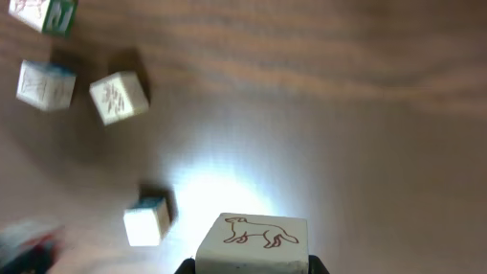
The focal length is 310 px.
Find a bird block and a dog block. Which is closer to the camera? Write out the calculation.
Bird block: at (45, 86), depth ≈ 25.7 cm
Dog block: at (252, 257), depth ≈ 8.1 cm
Comparison: 8.1 < 25.7
Answer: dog block
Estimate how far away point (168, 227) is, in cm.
30.8
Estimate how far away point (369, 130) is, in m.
0.255
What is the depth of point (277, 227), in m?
0.098
